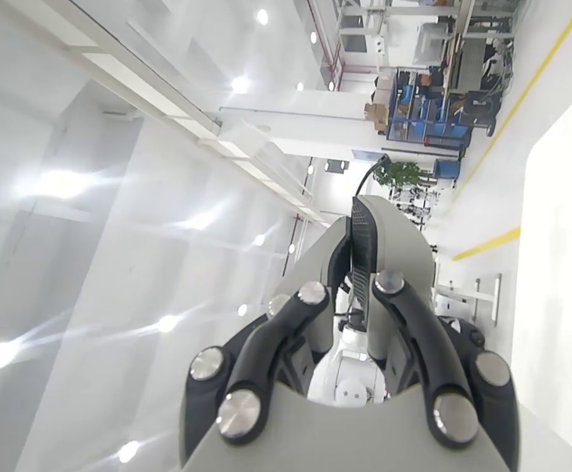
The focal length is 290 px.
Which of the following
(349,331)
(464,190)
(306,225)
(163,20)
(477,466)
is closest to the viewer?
(477,466)

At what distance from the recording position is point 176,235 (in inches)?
237.90

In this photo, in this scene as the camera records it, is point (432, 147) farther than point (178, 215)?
No

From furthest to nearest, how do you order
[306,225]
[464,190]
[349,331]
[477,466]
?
1. [306,225]
2. [464,190]
3. [349,331]
4. [477,466]

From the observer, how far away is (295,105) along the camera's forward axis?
5583 mm

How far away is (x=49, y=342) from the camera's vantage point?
4.94 meters

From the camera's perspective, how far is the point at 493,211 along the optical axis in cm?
265.3

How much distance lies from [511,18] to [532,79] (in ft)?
4.89

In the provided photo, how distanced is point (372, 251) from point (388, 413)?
52 millimetres

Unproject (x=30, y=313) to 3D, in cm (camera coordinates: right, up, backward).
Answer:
(-325.0, -98.3, -473.3)

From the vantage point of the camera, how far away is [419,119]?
4.15 metres

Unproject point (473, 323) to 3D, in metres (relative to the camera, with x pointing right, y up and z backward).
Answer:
(1.998, -0.938, -2.710)

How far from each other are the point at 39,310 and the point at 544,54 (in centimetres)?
663.8

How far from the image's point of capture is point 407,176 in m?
5.34

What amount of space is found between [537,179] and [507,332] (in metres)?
2.07

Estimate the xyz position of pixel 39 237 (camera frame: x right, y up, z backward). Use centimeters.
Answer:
(-317.4, 2.8, -467.7)

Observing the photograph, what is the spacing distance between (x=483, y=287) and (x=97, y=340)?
560.6 cm

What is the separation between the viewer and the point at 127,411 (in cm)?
575.9

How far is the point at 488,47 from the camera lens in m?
3.02

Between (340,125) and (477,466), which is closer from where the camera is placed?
(477,466)

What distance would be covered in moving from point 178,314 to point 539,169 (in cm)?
649.7

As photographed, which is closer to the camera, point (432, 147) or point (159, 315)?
point (432, 147)

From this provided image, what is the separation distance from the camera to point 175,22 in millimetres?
4888
